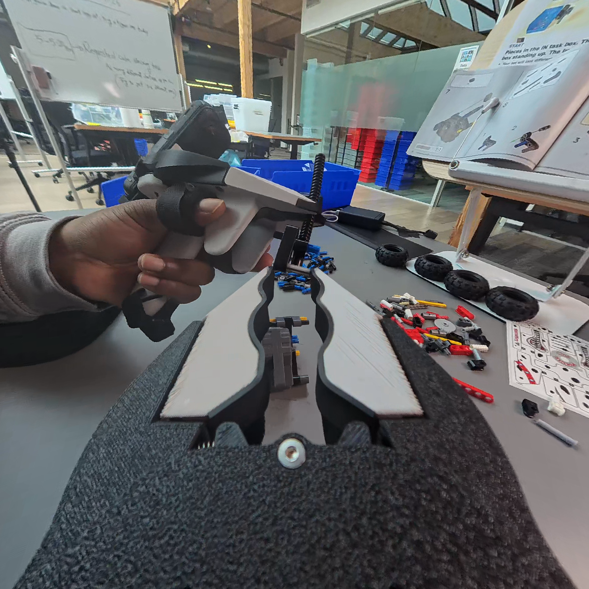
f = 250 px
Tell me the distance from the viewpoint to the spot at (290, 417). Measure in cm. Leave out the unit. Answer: 20.1
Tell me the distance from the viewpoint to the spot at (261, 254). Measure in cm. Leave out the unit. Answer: 19.2
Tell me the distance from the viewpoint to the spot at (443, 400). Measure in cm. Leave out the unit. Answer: 6.7
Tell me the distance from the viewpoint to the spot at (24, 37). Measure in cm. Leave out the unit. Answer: 145.3
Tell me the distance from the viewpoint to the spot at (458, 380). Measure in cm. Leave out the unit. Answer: 23.0
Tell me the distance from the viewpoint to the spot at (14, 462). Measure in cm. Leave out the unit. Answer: 16.3
